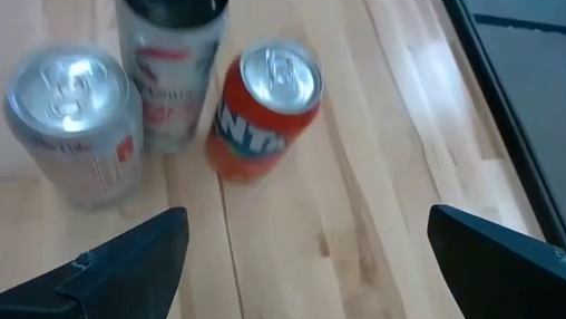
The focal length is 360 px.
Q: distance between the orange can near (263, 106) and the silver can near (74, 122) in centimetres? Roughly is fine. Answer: roughly 10 cm
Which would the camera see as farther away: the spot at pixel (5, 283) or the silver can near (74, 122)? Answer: the spot at pixel (5, 283)
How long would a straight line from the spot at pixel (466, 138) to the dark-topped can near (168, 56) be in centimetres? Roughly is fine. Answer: roughly 37 cm
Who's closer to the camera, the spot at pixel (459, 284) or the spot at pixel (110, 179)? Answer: the spot at pixel (459, 284)
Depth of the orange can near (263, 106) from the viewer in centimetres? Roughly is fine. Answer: roughly 21 cm
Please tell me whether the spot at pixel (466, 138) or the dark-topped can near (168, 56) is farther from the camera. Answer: the spot at pixel (466, 138)
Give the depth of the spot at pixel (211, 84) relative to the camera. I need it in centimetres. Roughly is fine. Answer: roughly 35 cm
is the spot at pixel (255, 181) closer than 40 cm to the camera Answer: yes
